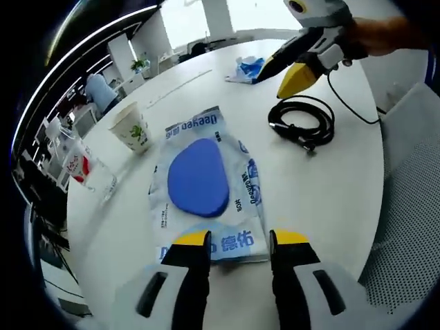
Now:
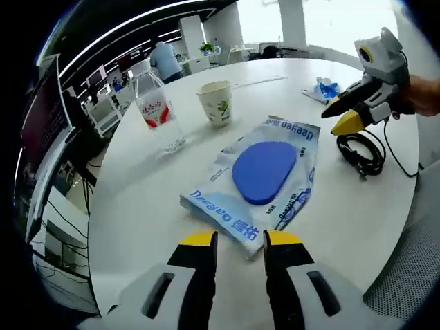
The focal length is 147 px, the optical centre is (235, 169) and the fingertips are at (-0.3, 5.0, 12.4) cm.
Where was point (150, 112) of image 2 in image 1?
[73, 169]
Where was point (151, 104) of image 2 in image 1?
[70, 161]
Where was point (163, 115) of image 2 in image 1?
[84, 166]
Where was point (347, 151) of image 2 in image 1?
[282, 129]
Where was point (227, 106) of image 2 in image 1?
[140, 130]
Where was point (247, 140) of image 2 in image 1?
[163, 165]
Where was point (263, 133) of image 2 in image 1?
[172, 147]
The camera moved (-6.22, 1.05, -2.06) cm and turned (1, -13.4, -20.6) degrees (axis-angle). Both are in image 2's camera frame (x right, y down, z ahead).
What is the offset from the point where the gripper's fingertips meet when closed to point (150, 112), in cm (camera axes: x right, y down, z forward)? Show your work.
In image 1: (73, 169)
Lens distortion: too large to triangulate
Depth ≈ 18.6 cm
Right of the camera ≈ -13.1 cm
Down from the camera ≈ -8.8 cm
Offset = (right, down, depth) − fingertips = (-13.1, -8.8, 18.6) − (-0.3, 5.0, 12.4) = (-12.8, -13.8, 6.2) cm
Would the fingertips close on that exact spot? no
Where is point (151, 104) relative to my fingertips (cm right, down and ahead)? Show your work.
In image 1: (70, 161)
Lens distortion: too large to triangulate
Depth ≈ 17.9 cm
Right of the camera ≈ -12.7 cm
Down from the camera ≈ -9.9 cm
Offset = (right, down, depth) − fingertips = (-12.7, -9.9, 17.9) − (-0.3, 5.0, 12.4) = (-12.4, -14.9, 5.5) cm
Would the fingertips close on that exact spot? no
